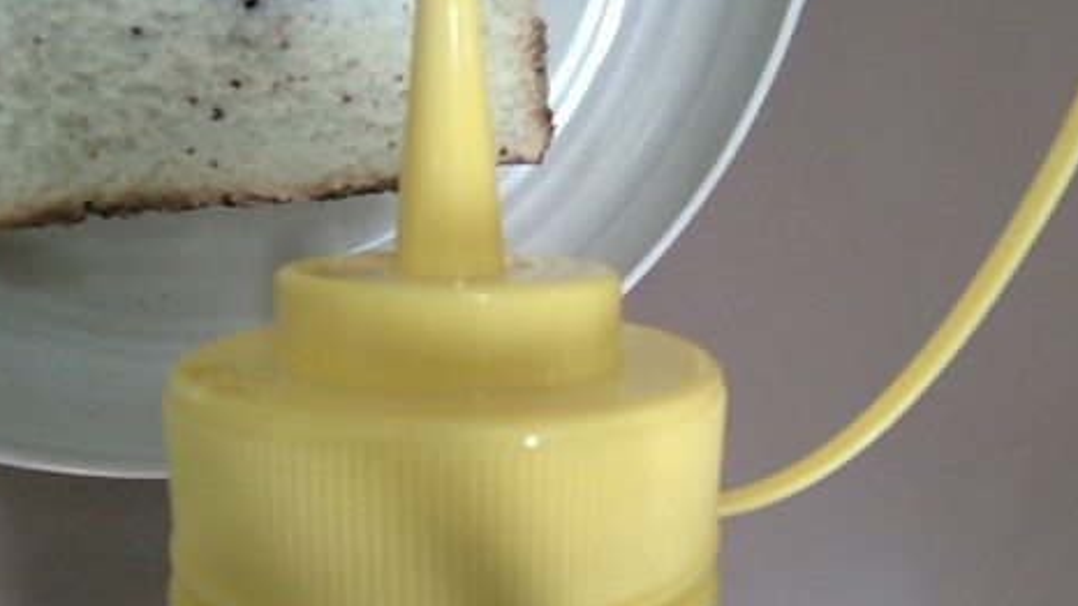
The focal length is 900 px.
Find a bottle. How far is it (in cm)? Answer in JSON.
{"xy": [452, 595], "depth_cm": 7.5}
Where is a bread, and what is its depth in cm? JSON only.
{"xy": [188, 17], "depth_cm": 13.6}
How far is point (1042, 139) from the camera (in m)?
0.255
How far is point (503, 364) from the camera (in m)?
0.080
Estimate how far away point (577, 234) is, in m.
0.188
